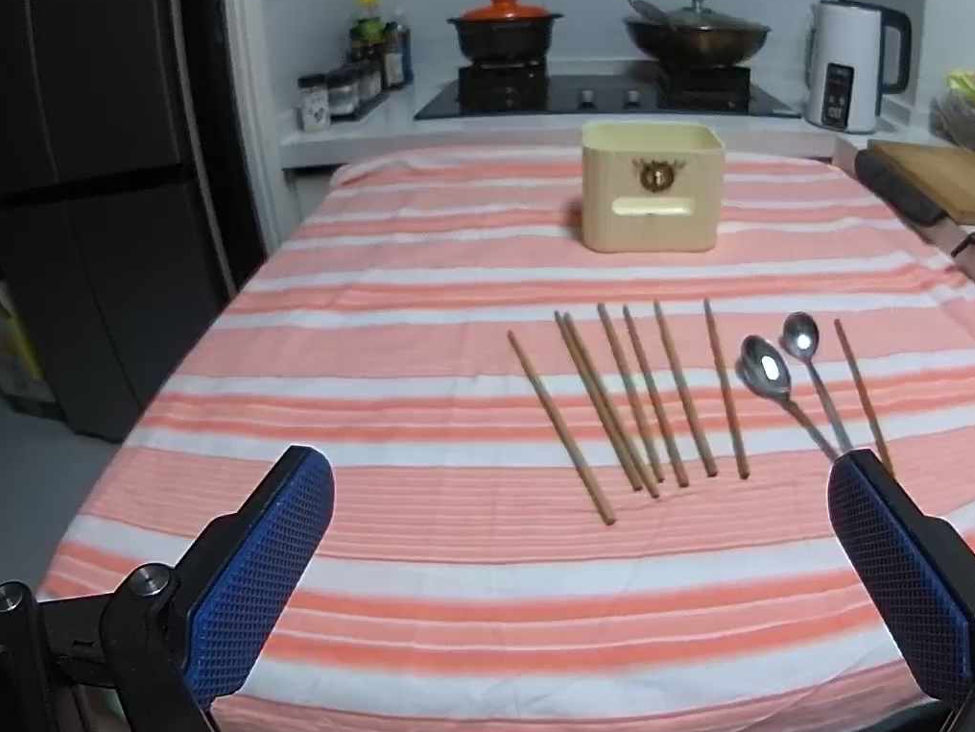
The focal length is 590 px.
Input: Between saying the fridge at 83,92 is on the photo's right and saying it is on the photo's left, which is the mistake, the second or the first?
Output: The first
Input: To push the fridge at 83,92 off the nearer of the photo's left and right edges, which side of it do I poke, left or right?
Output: Right
